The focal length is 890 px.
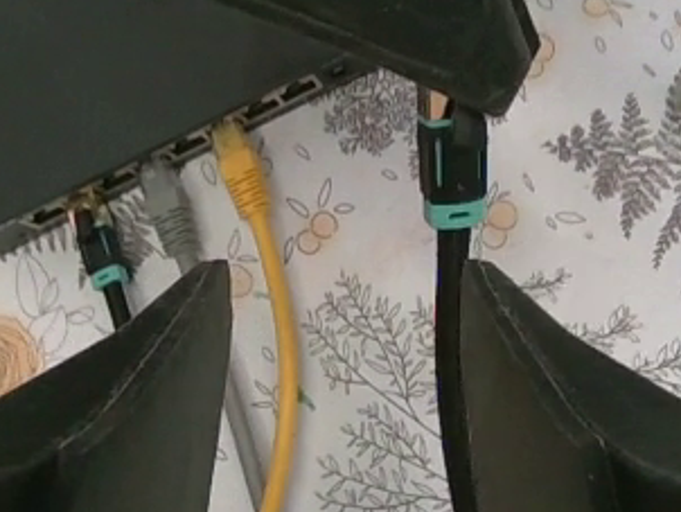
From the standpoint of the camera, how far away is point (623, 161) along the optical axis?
0.937 feet

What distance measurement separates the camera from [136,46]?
0.309 metres

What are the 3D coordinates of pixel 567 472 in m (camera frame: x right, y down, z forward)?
(0.019, 0.018, 0.074)

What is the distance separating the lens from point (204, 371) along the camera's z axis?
122 mm

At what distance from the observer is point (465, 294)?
5.28 inches

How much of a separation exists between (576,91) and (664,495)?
0.847ft

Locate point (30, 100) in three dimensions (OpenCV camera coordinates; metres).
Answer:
(-0.112, -0.056, 0.317)

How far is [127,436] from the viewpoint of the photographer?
0.272 feet

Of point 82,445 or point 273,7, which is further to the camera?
point 273,7

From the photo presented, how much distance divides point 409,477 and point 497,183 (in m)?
0.099

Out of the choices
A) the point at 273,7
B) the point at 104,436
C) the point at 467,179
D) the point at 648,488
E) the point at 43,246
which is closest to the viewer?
the point at 648,488

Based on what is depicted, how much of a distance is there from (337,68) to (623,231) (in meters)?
0.110

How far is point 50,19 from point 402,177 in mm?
142

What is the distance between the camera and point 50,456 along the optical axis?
72 mm

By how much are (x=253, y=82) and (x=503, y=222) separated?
0.314 feet

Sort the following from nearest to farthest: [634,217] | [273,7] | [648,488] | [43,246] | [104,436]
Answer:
[648,488]
[104,436]
[273,7]
[634,217]
[43,246]

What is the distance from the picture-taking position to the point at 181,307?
0.393 feet

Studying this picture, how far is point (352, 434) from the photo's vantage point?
29.4 centimetres

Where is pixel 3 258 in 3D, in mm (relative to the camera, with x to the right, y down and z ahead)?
(-127, 0, 338)

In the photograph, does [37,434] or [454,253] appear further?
[454,253]

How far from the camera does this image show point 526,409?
9.1 centimetres

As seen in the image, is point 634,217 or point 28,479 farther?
point 634,217

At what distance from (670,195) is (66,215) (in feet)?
0.694
